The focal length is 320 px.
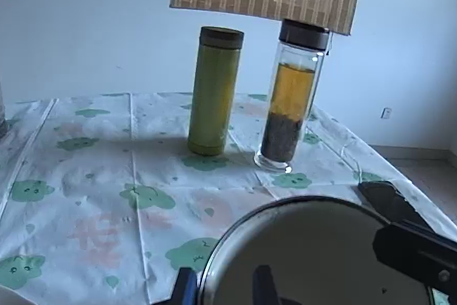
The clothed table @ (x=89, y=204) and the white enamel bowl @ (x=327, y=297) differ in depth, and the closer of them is the white enamel bowl.
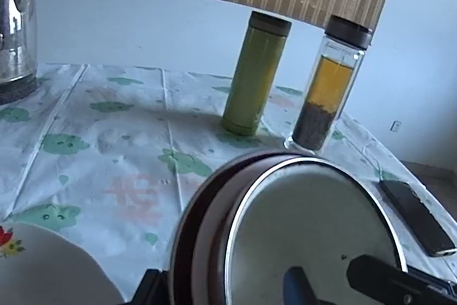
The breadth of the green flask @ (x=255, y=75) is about 2 in.
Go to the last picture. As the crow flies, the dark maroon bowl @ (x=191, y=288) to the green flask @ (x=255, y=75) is 15 in.
